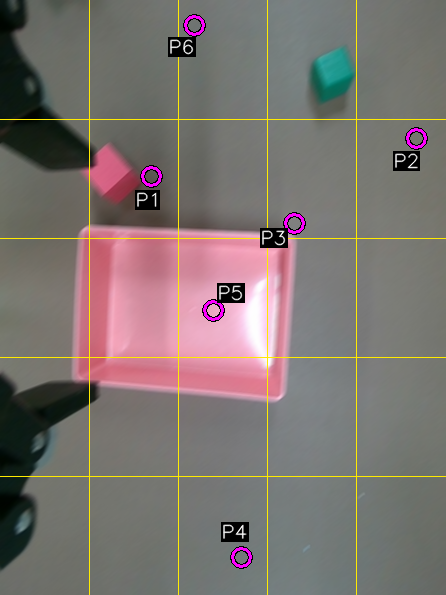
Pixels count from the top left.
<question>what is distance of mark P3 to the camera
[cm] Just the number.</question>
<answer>60.5</answer>
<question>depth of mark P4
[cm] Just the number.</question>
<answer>62.6</answer>
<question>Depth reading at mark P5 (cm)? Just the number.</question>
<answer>62.1</answer>
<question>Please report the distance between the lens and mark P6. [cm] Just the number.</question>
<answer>61.5</answer>
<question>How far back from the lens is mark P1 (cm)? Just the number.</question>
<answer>62.9</answer>
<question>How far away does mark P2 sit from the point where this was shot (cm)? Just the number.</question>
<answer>58.1</answer>
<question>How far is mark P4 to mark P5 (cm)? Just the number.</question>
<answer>43.6</answer>
